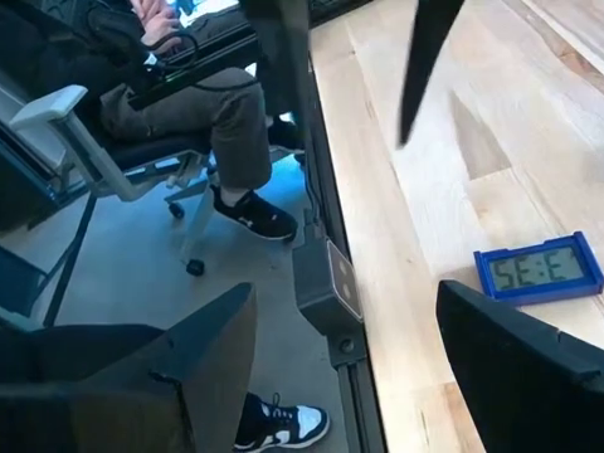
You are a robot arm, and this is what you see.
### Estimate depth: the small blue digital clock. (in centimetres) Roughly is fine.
23 centimeters

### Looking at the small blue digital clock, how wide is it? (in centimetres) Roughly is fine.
3 centimeters

